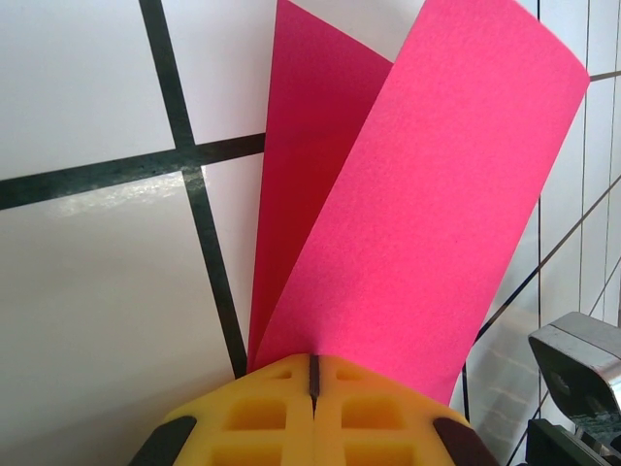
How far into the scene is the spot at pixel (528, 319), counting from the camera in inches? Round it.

approximately 9 inches

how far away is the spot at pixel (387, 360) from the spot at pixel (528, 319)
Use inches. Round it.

approximately 6 inches

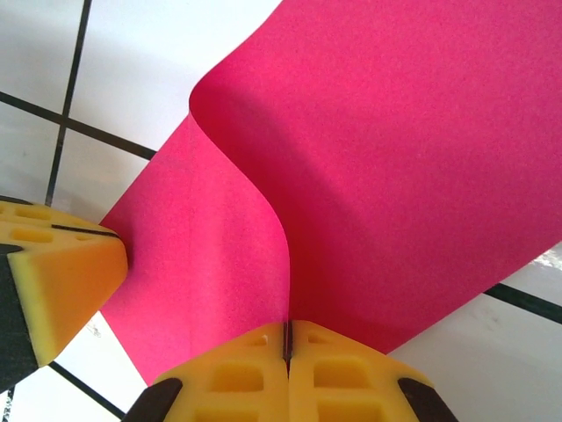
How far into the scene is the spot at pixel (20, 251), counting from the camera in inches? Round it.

approximately 3 inches

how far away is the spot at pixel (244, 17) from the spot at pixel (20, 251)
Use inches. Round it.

approximately 4 inches

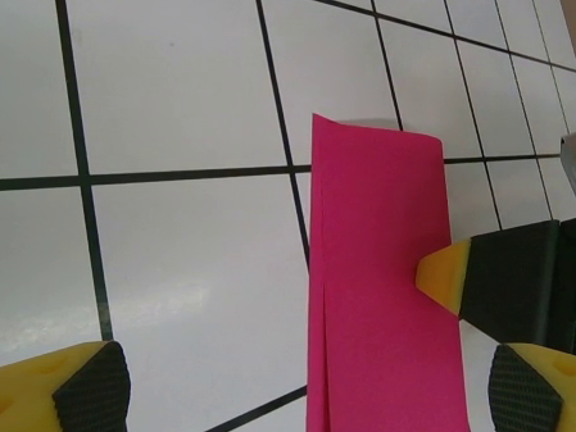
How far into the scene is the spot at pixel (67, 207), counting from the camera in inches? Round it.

approximately 7 inches

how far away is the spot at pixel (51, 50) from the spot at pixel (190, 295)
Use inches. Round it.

approximately 4 inches

